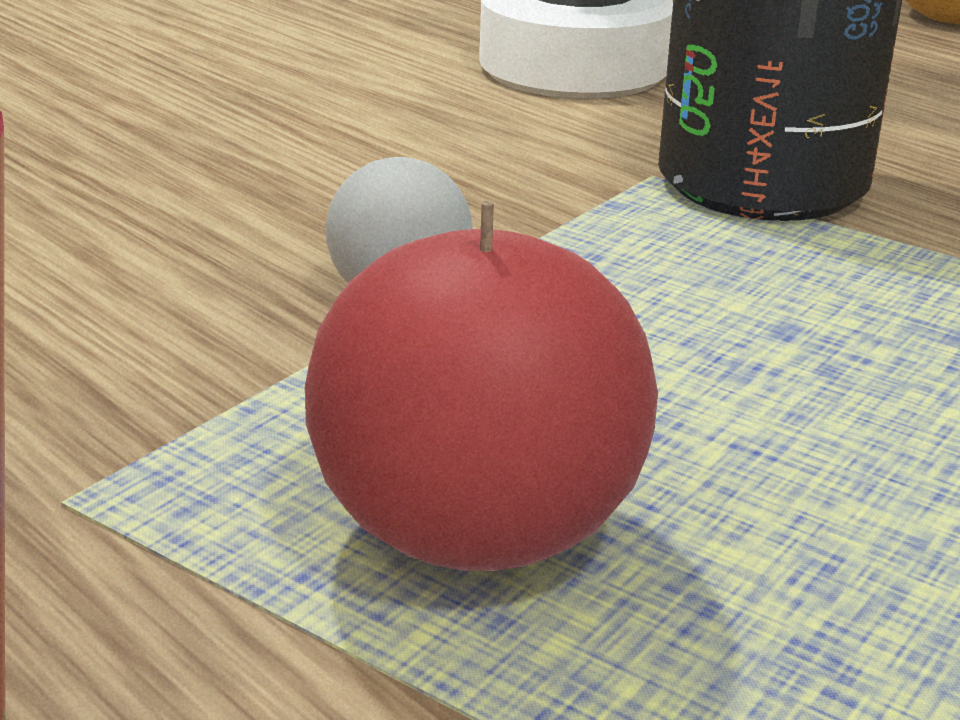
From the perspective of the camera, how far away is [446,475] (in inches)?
11.00

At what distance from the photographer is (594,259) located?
0.46m

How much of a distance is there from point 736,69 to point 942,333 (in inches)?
4.36

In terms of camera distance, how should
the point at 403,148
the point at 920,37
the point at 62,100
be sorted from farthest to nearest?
the point at 920,37
the point at 62,100
the point at 403,148

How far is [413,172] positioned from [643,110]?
213 millimetres

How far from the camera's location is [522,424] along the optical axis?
27.7 cm

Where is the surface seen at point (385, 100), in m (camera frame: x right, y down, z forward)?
(-0.039, -0.107, 0.601)

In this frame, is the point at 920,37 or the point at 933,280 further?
the point at 920,37

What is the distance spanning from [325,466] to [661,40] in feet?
1.20

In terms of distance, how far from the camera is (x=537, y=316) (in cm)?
28.3

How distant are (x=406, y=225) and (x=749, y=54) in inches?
5.44

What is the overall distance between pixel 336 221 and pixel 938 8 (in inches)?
16.64

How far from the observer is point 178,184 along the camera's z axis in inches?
20.18

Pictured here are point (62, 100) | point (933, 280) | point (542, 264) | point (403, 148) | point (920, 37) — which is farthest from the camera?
point (920, 37)

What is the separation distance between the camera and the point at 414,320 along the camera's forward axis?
28.3 cm

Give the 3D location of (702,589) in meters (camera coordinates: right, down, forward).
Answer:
(0.048, 0.049, 0.313)

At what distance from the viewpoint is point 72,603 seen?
0.30m

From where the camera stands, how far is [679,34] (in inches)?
19.23

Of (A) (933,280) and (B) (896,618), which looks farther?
(A) (933,280)

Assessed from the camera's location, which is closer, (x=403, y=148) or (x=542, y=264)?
(x=542, y=264)

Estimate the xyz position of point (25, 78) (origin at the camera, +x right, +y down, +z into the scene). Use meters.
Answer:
(-0.191, -0.118, 0.613)

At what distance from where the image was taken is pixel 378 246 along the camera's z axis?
40.5 cm

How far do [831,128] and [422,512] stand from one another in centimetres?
25.3
